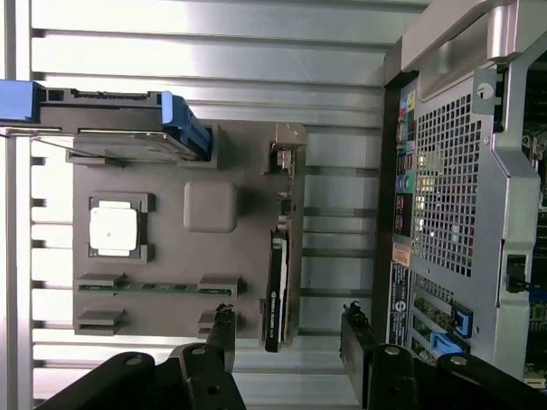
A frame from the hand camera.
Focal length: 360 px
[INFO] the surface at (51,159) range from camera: 34.3 centimetres
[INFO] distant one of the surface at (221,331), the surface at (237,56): The surface at (237,56)
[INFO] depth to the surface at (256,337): 34.2 centimetres
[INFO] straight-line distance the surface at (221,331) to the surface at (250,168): 22.6 centimetres
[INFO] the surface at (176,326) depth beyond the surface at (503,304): 15.8 centimetres
